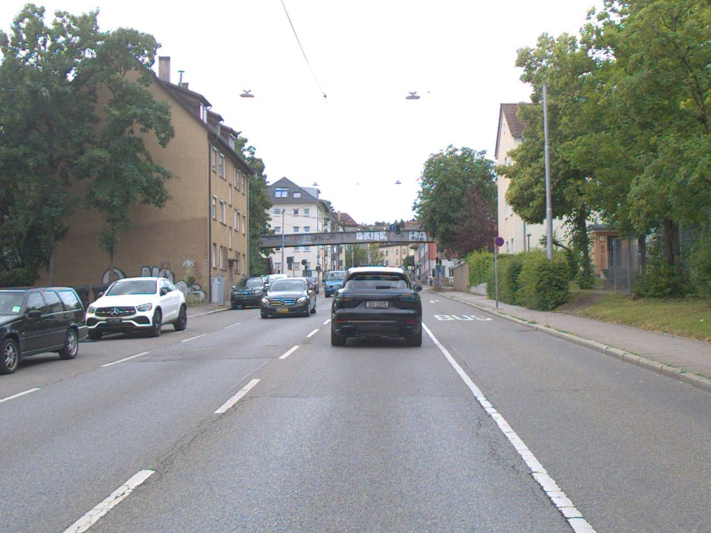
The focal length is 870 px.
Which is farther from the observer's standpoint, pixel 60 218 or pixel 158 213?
pixel 158 213

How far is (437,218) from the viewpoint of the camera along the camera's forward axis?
249 feet

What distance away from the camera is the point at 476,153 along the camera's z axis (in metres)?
77.2

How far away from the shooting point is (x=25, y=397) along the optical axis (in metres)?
12.2

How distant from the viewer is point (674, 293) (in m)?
29.8

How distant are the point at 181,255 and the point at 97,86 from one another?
10.4 m

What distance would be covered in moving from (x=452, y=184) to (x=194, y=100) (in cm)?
2757

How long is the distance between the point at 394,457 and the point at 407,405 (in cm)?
300

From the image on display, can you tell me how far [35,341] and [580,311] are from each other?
18765mm

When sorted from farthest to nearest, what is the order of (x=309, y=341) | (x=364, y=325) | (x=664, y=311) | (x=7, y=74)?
(x=7, y=74)
(x=664, y=311)
(x=309, y=341)
(x=364, y=325)

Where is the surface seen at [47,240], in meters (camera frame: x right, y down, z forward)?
(-16.71, -1.36, 48.50)

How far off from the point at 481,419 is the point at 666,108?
17.5 metres

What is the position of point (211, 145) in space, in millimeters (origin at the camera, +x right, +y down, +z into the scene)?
(-8659, -6983, 53258)

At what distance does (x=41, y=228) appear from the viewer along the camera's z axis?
2067 inches

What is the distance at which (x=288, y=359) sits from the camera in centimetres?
1597

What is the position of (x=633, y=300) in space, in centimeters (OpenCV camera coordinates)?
(969, 112, 2995)

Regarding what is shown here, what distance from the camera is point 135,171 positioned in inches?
1877

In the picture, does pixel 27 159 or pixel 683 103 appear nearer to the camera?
pixel 683 103

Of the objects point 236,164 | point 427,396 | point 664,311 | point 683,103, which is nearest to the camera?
point 427,396

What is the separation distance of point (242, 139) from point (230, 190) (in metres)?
14.2

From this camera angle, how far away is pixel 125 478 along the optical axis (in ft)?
22.4

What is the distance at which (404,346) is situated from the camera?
61.1 ft
